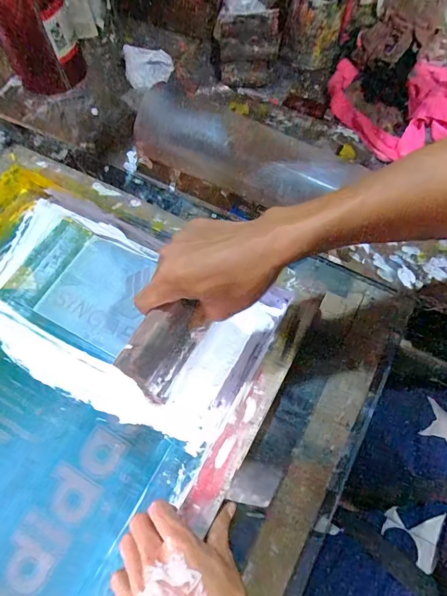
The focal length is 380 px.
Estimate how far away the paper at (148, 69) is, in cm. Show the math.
Edge pixels: (125, 67), (174, 67)
Physical size ~ 7.2 cm
Apparent size = 174 - 125 = 49 px
Depth = focal length * physical size / apparent size = 380 * 7.2 / 49 = 55.8 cm
